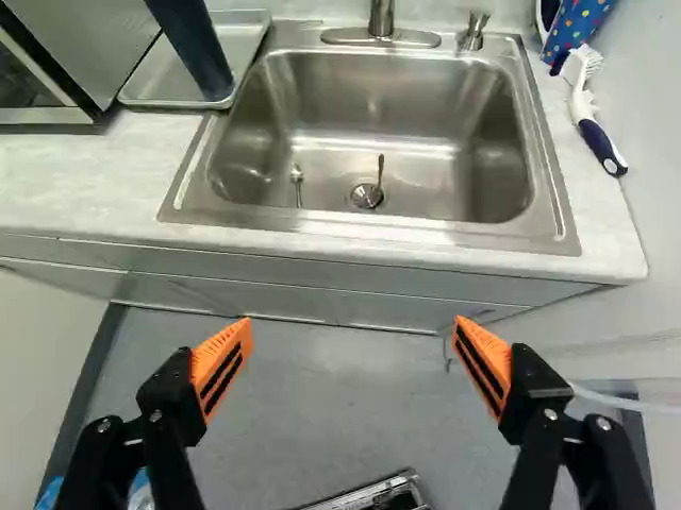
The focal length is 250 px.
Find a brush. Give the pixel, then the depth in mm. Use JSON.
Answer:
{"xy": [591, 118], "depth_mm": 429}

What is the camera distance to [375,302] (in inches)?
24.51

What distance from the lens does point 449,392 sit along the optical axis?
1066 mm

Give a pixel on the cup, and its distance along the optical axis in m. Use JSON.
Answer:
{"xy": [194, 45], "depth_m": 0.420}

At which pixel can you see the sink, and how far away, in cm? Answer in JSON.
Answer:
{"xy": [362, 128], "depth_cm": 68.8}

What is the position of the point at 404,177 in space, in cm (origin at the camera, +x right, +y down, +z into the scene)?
(14.7, -23.2, 67.6)

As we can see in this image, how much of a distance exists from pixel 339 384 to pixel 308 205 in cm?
78.9

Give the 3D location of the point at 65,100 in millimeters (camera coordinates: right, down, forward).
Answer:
(-459, -267, 392)

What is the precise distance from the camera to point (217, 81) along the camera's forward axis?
48.2 cm

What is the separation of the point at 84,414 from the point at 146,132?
1.297 metres

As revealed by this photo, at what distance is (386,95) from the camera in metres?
0.610

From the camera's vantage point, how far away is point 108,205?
40.6cm

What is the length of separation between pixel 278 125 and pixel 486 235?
0.578 meters

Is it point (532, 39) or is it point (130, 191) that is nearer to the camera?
point (130, 191)

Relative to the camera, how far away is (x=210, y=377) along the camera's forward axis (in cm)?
12.9

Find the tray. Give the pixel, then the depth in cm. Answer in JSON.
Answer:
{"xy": [144, 80], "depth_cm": 50.8}

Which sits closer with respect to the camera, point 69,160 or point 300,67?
point 69,160

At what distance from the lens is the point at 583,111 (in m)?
0.434

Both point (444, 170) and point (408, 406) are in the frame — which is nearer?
point (444, 170)

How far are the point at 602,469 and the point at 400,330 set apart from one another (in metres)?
1.010

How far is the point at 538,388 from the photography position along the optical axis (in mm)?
108
